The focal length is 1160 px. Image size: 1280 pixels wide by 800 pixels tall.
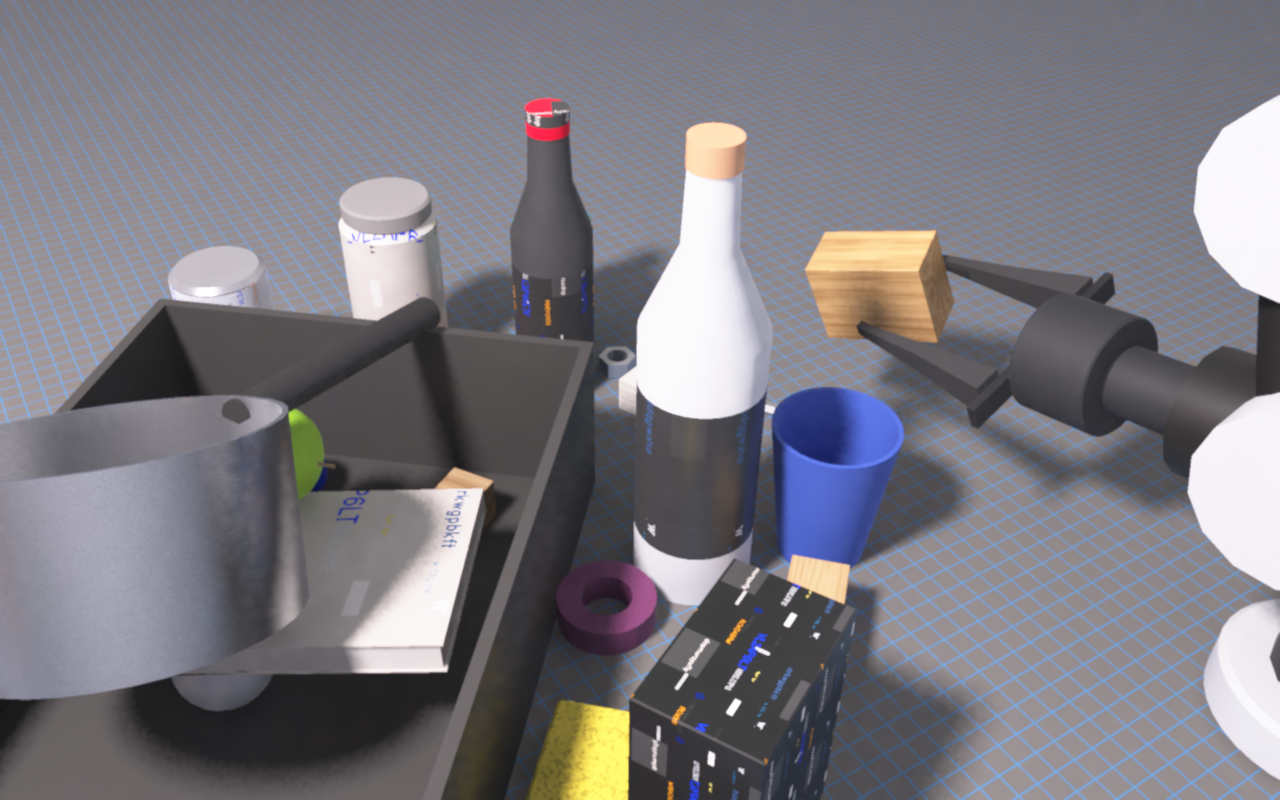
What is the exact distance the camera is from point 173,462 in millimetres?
487

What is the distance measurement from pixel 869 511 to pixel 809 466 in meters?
0.060

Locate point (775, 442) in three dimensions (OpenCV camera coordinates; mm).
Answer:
(83, 26, 713)

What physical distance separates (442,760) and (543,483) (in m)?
0.183

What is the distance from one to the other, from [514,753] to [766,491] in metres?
0.276

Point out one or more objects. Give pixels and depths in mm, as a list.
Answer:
- bottle (701, 385): 629 mm
- block (881, 283): 770 mm

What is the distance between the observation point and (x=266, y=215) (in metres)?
1.132

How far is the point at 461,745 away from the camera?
20.07 inches

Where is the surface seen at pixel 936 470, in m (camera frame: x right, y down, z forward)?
(0.215, 0.051, 0.841)

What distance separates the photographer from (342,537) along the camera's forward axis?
2.201 ft

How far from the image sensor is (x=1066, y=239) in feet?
3.670

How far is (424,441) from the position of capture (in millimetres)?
819

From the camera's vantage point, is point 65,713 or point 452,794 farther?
point 65,713

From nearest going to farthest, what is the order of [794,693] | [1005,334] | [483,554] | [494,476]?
1. [794,693]
2. [483,554]
3. [494,476]
4. [1005,334]

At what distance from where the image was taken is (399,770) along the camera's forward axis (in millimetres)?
629

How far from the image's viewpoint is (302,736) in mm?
646

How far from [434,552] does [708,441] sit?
0.167 m

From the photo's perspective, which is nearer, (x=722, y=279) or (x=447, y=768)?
(x=447, y=768)
